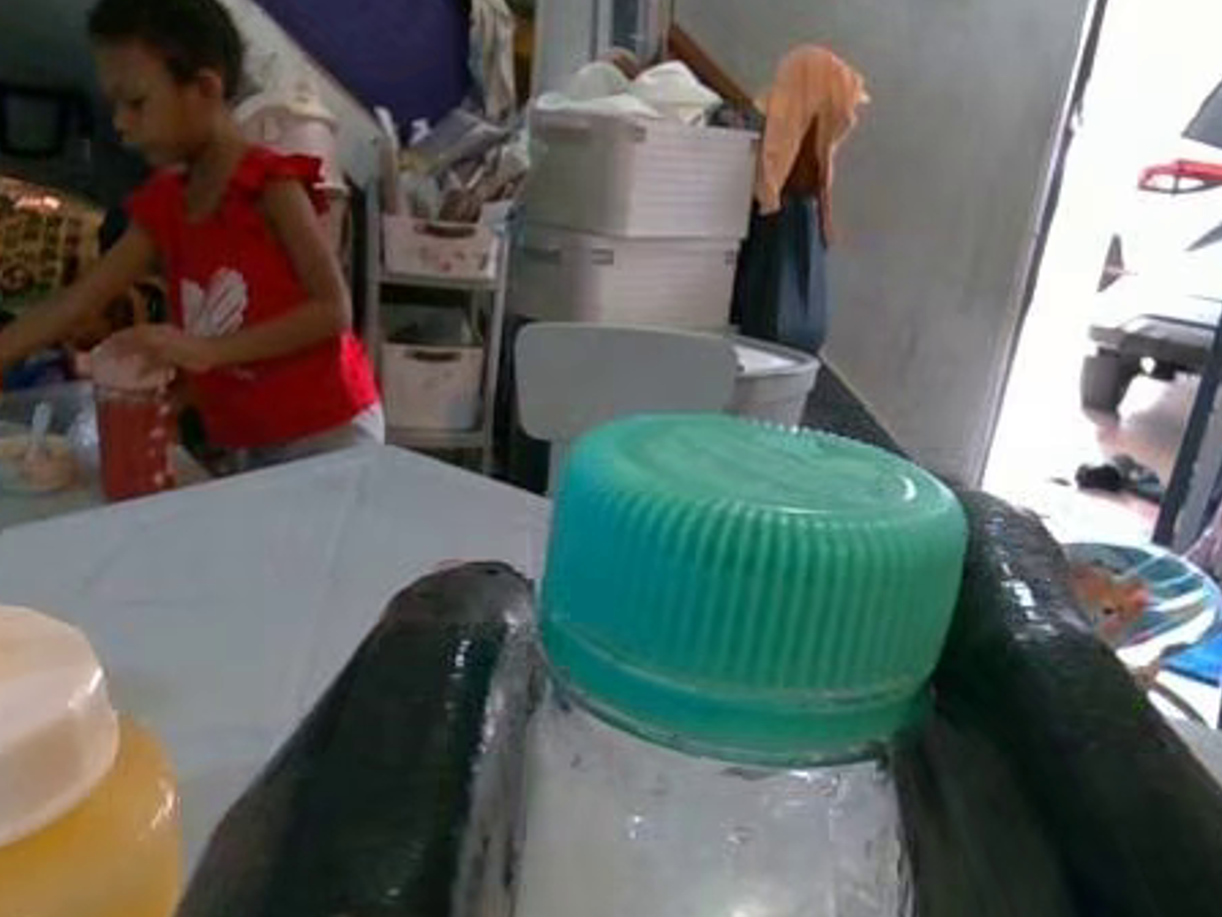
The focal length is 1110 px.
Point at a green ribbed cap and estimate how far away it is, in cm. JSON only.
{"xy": [751, 588], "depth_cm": 6.9}
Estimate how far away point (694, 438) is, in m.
0.081
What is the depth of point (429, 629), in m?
0.079
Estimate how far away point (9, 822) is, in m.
0.121
